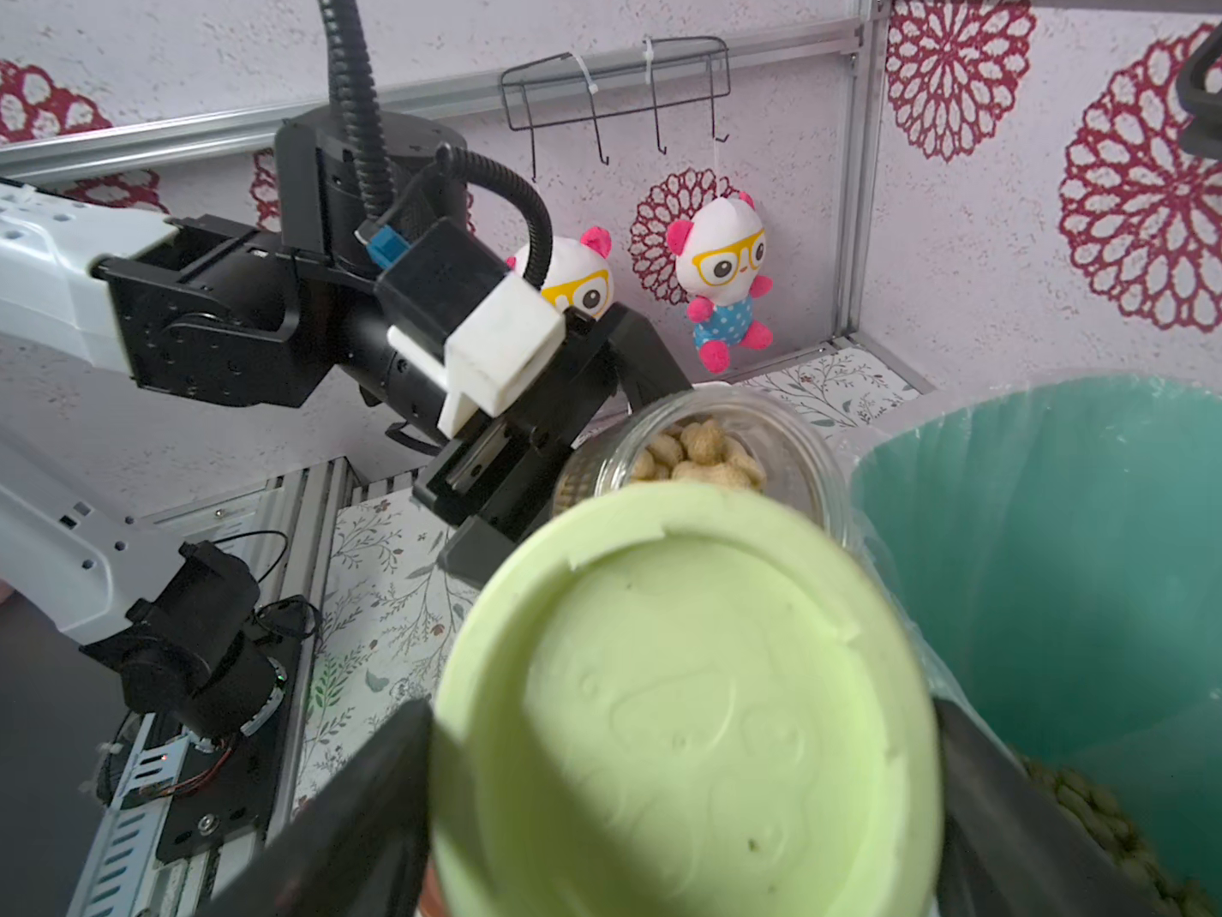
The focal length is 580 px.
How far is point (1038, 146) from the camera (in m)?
0.548
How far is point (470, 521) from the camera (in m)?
0.209
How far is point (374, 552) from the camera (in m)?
0.613
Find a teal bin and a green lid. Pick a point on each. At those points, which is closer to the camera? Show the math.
Teal bin: at (1208, 615), depth: about 28.9 cm
Green lid: at (682, 765), depth: about 8.5 cm
Depths: 8.5 < 28.9
Answer: green lid
